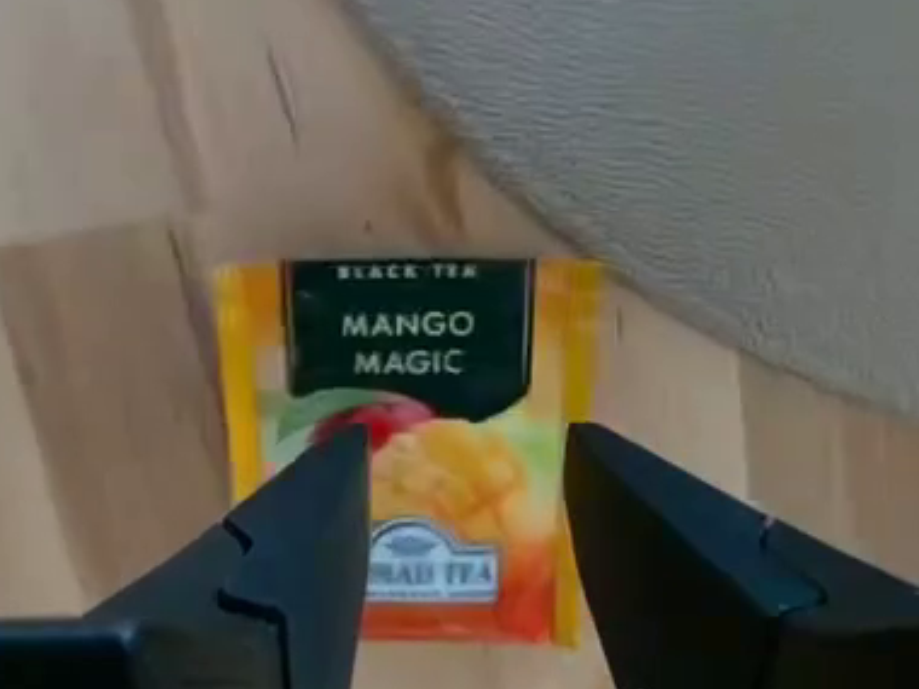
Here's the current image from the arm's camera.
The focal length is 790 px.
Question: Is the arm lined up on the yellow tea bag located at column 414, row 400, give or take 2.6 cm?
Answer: yes

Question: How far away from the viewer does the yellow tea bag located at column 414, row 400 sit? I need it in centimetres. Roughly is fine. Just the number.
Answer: 13

